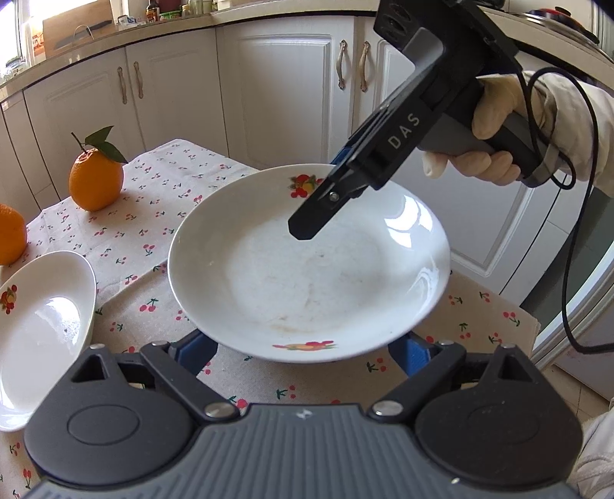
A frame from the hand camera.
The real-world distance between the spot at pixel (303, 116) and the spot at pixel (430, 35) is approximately 31.0 inches.
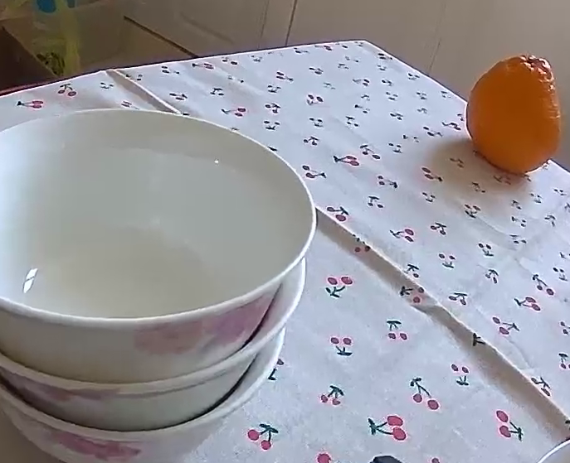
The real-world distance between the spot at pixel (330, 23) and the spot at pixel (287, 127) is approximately 39.1 inches.
